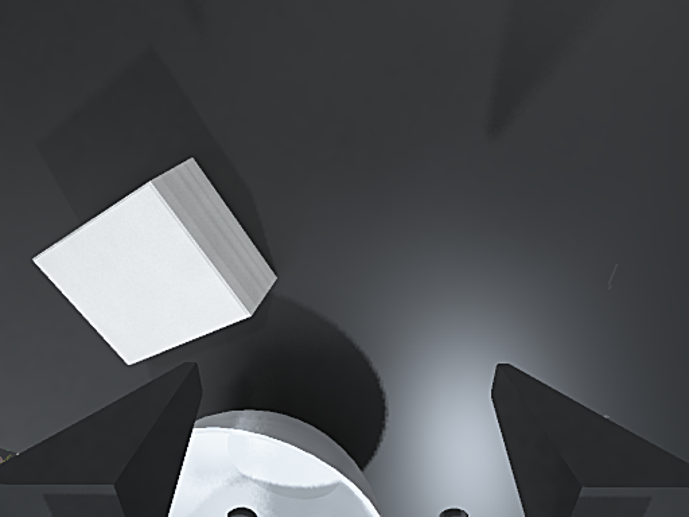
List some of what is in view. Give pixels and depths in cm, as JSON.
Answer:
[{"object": "bowl", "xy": [268, 470], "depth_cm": 23.4}, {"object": "box", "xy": [160, 265], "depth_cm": 15.1}]

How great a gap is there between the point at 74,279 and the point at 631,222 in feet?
0.624

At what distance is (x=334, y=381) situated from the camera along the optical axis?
0.645ft

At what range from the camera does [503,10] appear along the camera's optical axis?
0.116 metres

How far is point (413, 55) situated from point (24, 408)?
0.966ft

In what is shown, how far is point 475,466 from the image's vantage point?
0.664 ft

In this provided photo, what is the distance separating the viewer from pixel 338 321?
18.0 cm

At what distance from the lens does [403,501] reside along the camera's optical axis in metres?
0.227

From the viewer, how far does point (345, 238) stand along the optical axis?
0.160 metres

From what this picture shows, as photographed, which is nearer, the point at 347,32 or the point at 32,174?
the point at 347,32

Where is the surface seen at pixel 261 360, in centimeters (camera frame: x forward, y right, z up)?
(20.1, -3.7, -4.6)

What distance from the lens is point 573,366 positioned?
0.540 feet

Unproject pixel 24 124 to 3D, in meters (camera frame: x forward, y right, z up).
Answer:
(0.168, -0.121, 0.051)

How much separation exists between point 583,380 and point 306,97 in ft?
0.468

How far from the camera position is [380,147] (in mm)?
141

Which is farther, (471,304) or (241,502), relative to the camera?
(241,502)

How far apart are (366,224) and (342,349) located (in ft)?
0.195

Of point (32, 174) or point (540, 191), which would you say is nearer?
point (540, 191)
